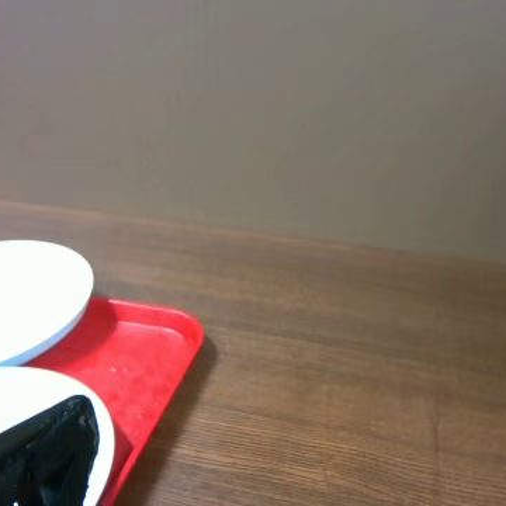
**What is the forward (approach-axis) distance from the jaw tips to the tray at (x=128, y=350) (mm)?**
241

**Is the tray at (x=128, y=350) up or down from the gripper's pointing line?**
down

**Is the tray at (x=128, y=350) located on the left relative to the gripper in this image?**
yes

